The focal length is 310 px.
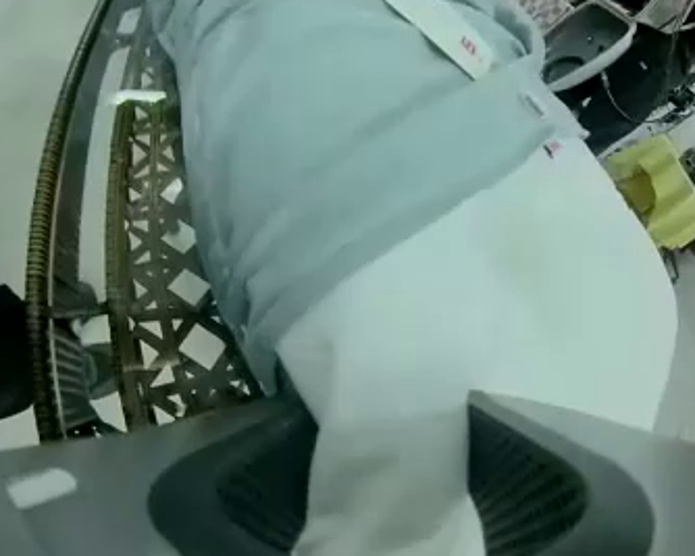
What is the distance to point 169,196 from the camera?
229 mm

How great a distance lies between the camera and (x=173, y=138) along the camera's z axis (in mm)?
242

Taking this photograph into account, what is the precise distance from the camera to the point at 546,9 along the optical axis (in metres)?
1.363

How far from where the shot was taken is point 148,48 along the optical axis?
253mm

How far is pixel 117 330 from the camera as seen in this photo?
0.191 m

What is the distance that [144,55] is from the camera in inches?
9.84

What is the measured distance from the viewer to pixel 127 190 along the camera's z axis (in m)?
0.219

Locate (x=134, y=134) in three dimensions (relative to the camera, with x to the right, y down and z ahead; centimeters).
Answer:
(-18.7, -11.6, 23.1)

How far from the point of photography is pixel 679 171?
3.293 feet

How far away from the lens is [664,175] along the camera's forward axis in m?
1.073

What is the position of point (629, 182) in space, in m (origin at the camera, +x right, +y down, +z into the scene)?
(1.795, -0.578, 1.456)

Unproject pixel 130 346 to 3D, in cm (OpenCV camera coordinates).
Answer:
(-14.4, 4.7, 19.2)
